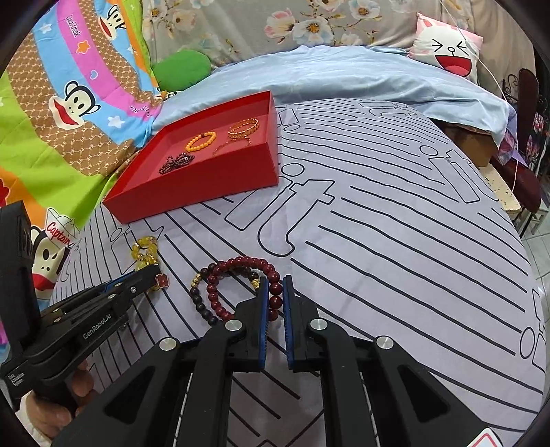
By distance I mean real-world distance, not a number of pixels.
**Question:** I'm wondering how far the point at 226,63 is from the point at 342,71.
**Answer:** 904 mm

**Question:** Need depth of the point at 336,303 from the camera.
**Answer:** 130 mm

**Question:** Give me the difference in range between the point at 157,267 and the point at 353,317, the first being farther.
**Answer:** 51 mm

**Question:** From where this photo was taken, how far away is the point at 342,71?
**Answer:** 426 mm

**Question:** What's the spatial distance between the point at 353,317 and the point at 318,302?
**Answer:** 26 mm

